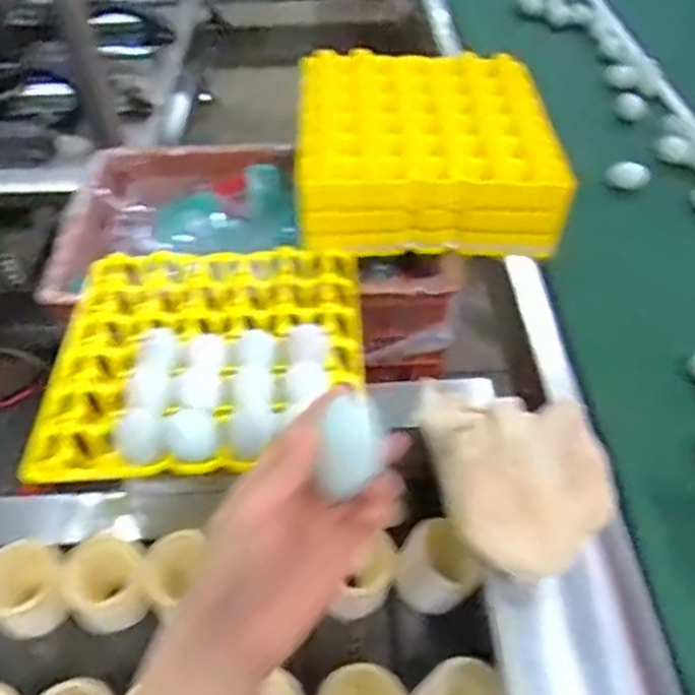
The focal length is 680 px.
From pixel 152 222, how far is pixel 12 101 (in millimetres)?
947

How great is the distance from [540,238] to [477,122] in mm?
156

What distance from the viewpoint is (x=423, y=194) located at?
2.363 ft

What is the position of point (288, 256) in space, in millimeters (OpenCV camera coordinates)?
(-67, -103, 777)

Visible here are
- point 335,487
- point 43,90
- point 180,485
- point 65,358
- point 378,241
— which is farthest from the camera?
point 43,90

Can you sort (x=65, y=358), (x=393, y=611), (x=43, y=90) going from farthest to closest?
1. (x=43, y=90)
2. (x=65, y=358)
3. (x=393, y=611)

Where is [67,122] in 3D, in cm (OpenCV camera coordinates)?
(-63.1, -50.8, 154.3)

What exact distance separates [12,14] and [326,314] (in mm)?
1559

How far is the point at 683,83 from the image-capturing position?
1.32m

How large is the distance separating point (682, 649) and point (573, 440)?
248 mm

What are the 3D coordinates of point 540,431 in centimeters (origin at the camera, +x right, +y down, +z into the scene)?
(15.1, 6.6, 53.6)

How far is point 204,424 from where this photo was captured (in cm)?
58.2

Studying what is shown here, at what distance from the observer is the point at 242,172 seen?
923mm

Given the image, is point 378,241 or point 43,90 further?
point 43,90

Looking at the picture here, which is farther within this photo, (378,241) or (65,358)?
(378,241)

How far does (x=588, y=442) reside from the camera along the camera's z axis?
0.60 meters

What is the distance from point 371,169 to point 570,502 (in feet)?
1.35

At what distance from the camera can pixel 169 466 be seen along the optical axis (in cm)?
58.1

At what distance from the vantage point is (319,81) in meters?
0.83

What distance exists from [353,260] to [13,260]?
1.12 meters

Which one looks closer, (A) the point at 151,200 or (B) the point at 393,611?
(B) the point at 393,611

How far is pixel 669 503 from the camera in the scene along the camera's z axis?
28.41 inches

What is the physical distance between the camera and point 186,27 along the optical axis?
1913 millimetres
